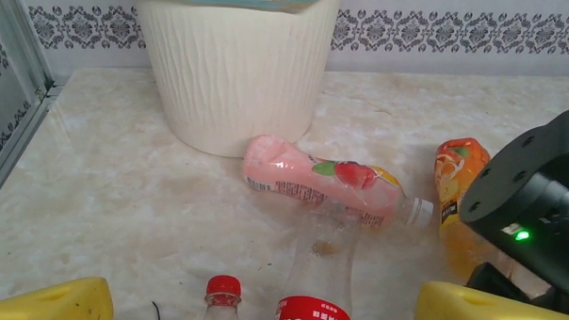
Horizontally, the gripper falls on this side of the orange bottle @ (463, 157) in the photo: left
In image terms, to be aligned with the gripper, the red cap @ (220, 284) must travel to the right.
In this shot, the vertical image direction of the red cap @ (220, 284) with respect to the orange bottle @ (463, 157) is down.
